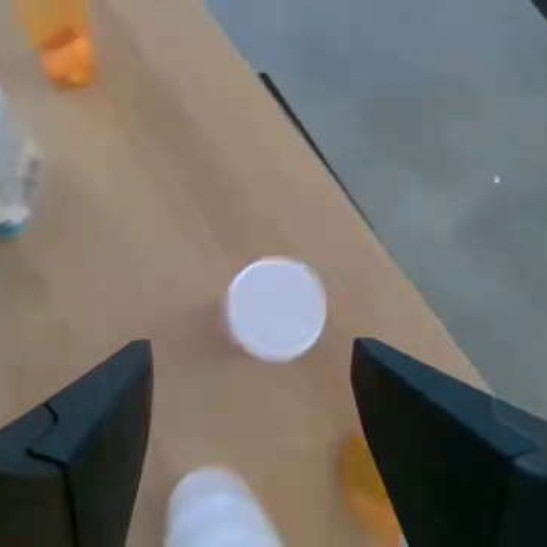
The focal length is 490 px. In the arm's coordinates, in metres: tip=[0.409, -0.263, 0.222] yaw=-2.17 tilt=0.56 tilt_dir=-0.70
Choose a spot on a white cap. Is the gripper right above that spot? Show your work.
White cap: pixel (275, 309)
Spot straight below the gripper: (250, 359)
Gap right in the image ≈ 0.006 m
Gap up in the image ≈ 0.013 m
Image right, in the arm's axes = (cos(yaw), sin(yaw)) = (cos(-2.17), sin(-2.17)) = (-0.564, -0.826)
Image up, in the arm's axes = (-sin(yaw), cos(yaw)) = (0.826, -0.564)
Move = gap right × image right + gap up × image up = 0.006 × (-0.564, -0.826) + 0.013 × (0.826, -0.564) = (0.007, -0.012) m
Goal = tip + move = (0.409, -0.263) + (0.007, -0.012) = (0.416, -0.275) m
Distance to move = √(0.007² + (-0.012)²) = 0.014 m
Lined up (within 0.02 m)? 0.014 < 0.02, so yes
